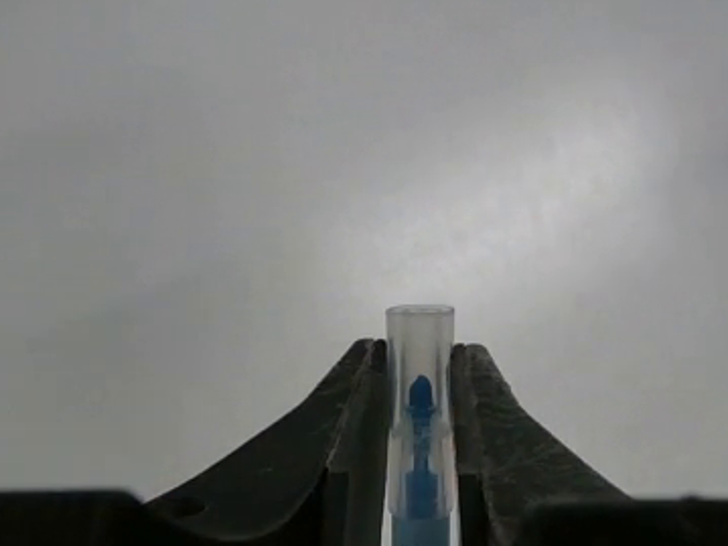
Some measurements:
Input: How much distance separates the camera from the spot at pixel (366, 78) in millimeters? Return JSON.
Output: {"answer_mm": 312}
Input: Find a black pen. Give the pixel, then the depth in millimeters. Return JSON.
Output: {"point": null, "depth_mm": null}
Input: What is the depth value of the blue pen in millimeters? Return JSON.
Output: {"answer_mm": 152}
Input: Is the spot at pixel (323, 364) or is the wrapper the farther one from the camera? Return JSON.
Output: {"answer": null}
